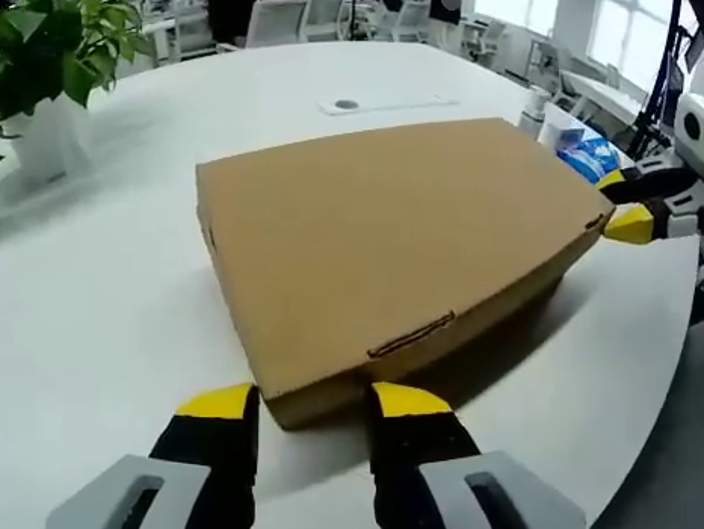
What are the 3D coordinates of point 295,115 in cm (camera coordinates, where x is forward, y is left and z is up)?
(43.9, 8.2, 22.4)

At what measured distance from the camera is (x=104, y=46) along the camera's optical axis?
25.6 centimetres

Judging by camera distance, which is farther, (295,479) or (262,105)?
(262,105)

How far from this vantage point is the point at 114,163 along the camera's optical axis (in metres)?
0.335

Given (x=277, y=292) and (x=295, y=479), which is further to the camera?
(x=295, y=479)

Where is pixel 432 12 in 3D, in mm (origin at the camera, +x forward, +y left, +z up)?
(2419, -914, 2498)

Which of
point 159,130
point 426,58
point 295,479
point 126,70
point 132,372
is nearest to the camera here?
point 295,479

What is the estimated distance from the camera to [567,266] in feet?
0.611

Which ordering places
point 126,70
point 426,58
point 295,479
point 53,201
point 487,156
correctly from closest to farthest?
point 295,479 → point 487,156 → point 53,201 → point 426,58 → point 126,70

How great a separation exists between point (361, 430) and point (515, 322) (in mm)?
148

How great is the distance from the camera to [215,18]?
1.818 meters

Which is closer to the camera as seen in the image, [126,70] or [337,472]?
[337,472]

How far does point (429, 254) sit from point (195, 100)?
1.802ft

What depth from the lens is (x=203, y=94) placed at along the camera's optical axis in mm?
501

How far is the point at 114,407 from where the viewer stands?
0.154 metres

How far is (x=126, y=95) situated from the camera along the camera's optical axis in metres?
0.526

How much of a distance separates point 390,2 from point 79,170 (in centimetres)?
311.7

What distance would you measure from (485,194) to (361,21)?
405.6 cm

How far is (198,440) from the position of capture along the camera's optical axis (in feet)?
0.232

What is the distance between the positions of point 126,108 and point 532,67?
5.181 m

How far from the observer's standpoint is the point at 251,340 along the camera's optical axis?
11.1 cm

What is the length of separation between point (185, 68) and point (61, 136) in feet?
1.694

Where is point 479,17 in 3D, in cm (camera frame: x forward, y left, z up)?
(359.6, -216.1, 376.7)
